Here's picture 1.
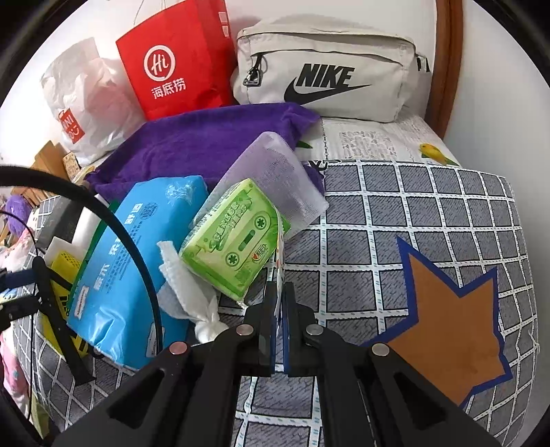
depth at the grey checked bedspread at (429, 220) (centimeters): 17
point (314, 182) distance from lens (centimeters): 20
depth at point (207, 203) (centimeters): 15
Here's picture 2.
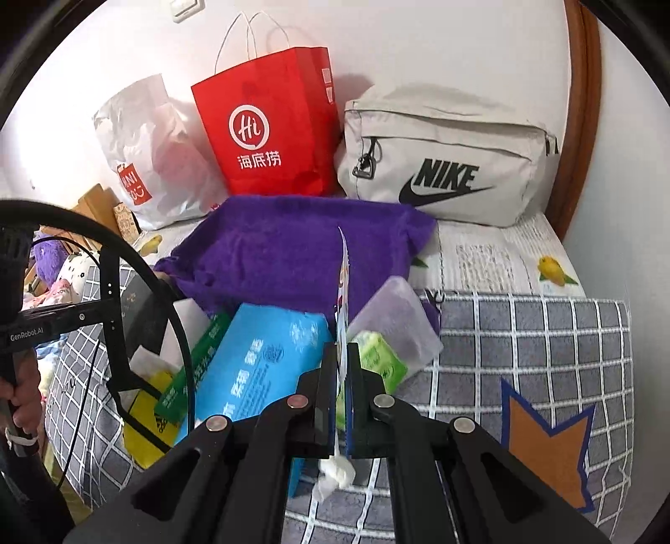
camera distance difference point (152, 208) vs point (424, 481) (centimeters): 37
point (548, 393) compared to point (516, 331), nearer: point (548, 393)
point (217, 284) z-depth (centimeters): 33
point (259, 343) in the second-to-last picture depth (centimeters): 7
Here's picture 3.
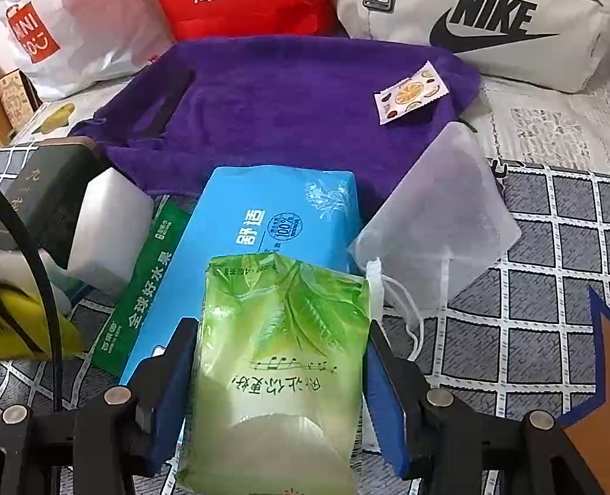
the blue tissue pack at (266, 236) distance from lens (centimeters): 17
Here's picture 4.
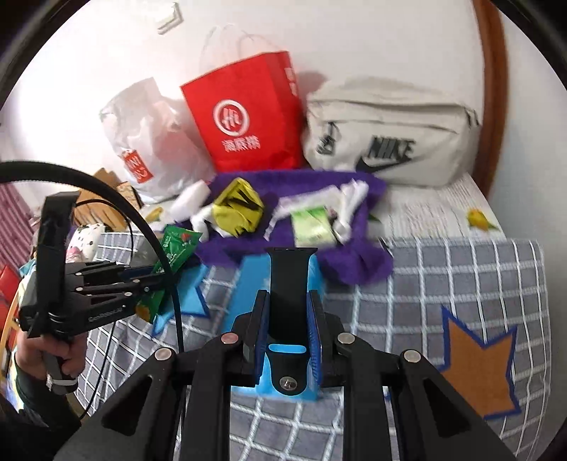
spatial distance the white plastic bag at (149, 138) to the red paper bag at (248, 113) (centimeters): 24
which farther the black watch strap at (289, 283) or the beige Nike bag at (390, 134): beige Nike bag
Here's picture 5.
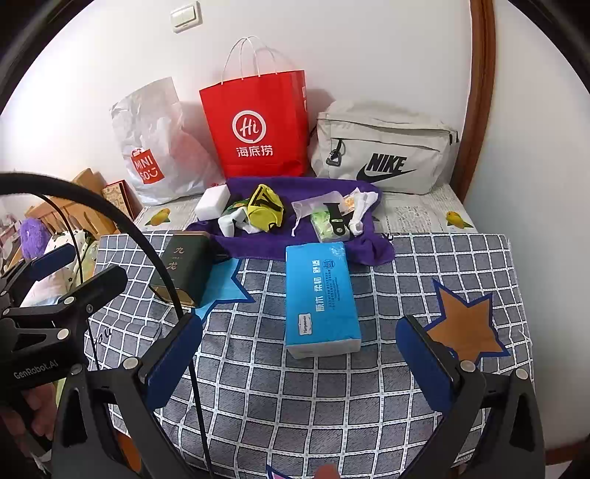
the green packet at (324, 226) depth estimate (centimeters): 40
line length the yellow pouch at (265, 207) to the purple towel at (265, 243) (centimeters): 8
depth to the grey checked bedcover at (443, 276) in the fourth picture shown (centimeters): 23
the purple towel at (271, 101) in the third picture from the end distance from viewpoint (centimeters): 33
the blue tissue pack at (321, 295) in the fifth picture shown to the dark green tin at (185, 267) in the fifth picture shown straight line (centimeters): 21
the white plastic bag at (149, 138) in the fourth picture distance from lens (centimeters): 39
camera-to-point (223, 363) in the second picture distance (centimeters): 19
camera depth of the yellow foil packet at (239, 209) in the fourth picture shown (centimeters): 34
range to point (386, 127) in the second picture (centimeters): 31
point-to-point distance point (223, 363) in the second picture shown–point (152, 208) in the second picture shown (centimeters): 43
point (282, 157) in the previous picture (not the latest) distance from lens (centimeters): 44
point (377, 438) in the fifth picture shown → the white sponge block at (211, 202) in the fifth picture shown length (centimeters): 47
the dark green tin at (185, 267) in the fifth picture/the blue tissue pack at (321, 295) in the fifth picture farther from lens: dark green tin
